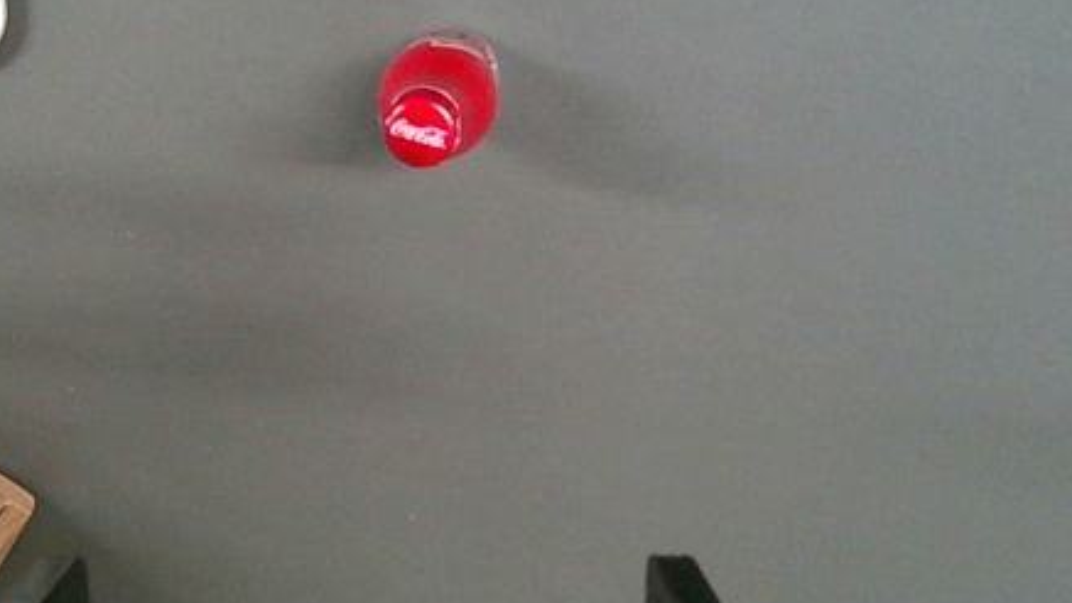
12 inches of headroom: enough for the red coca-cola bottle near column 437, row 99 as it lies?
yes
